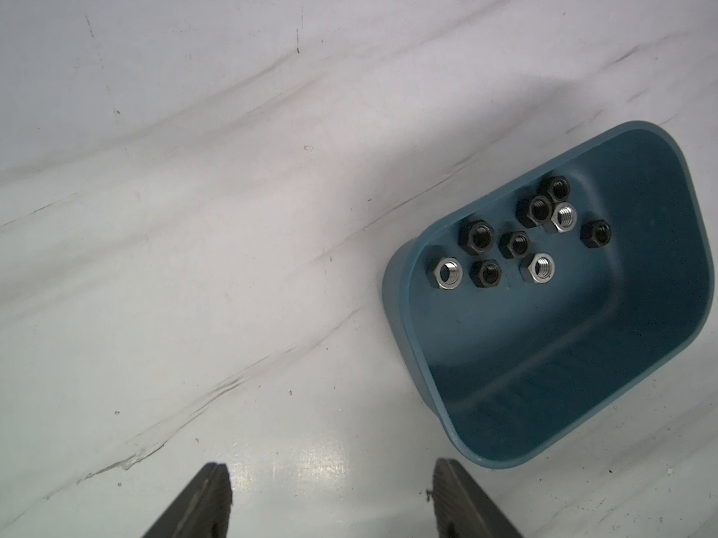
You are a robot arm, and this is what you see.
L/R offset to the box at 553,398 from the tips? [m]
right 0.188
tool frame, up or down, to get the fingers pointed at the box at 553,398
down
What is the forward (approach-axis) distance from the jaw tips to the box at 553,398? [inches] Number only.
5.6
